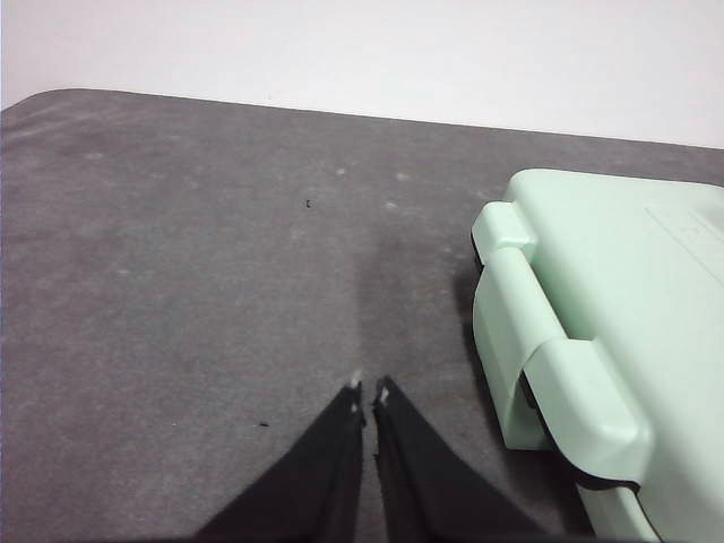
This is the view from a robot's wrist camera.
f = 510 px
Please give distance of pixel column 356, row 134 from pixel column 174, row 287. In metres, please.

That's roughly 0.359 m.

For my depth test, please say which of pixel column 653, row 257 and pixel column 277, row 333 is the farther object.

Looks like pixel column 277, row 333.

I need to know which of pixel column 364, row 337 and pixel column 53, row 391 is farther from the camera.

Pixel column 364, row 337, by depth.

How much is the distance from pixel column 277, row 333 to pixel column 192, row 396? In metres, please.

Around 0.064 m.

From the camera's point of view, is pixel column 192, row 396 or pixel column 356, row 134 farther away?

It would be pixel column 356, row 134.

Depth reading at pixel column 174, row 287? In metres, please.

That's 0.333 m.

